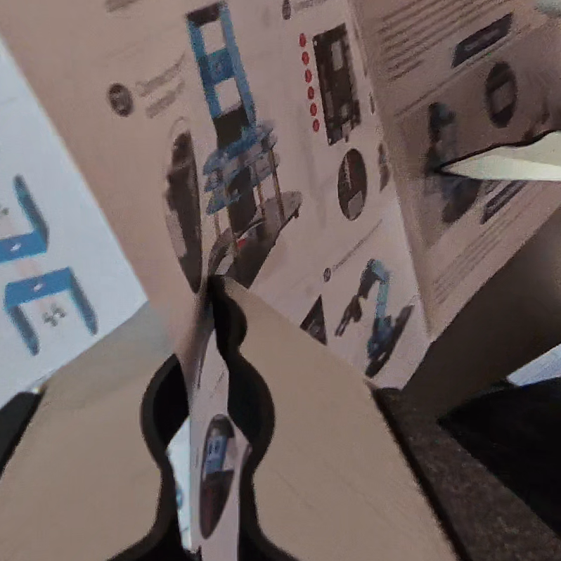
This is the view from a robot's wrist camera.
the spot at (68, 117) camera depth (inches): 5.1
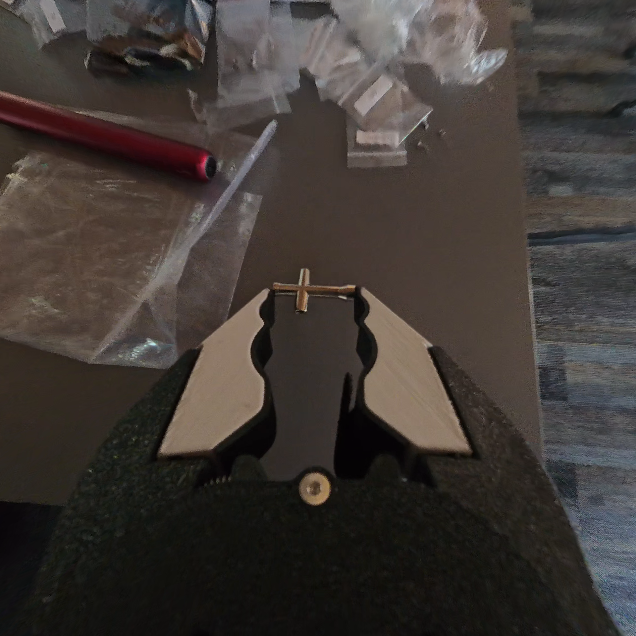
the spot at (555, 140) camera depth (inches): 52.5
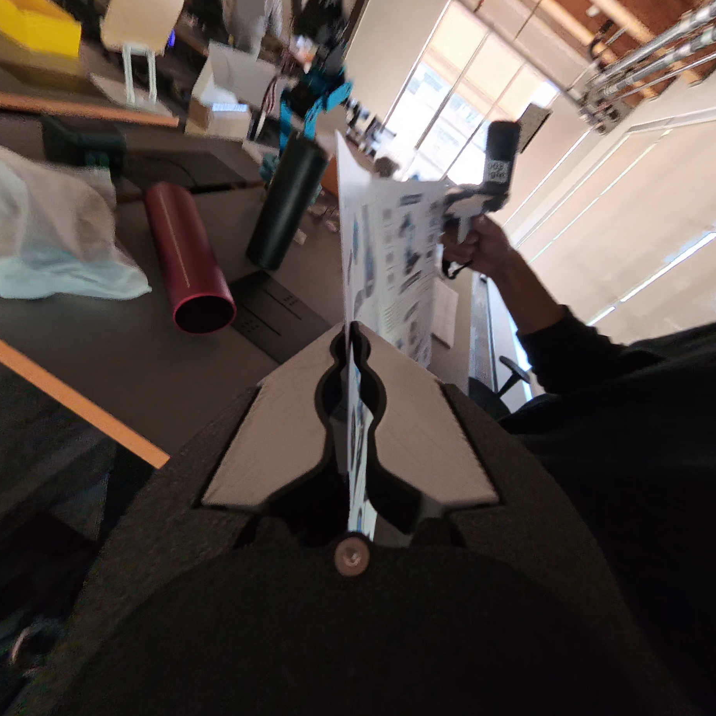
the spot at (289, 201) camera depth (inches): 16.2
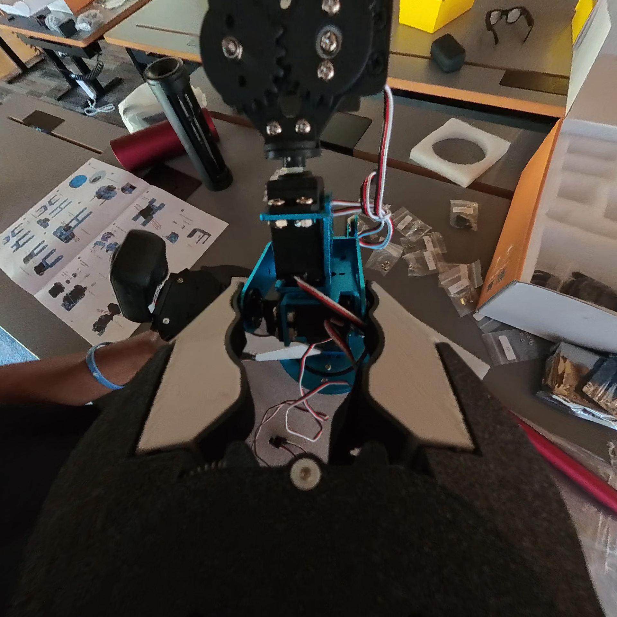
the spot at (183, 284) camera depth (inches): 10.1
